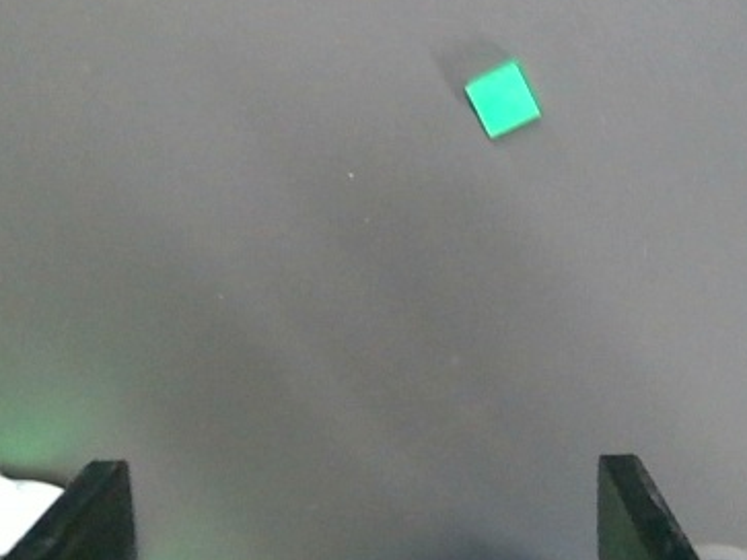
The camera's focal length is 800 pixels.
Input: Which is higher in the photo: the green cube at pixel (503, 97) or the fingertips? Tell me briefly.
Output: In the photo, the green cube at pixel (503, 97) appears higher than the fingertips.
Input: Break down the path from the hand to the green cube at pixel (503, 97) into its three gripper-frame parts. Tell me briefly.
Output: 6.6 centimetres right, 10.3 centimetres up and 37.3 centimetres forward in the gripper frame.
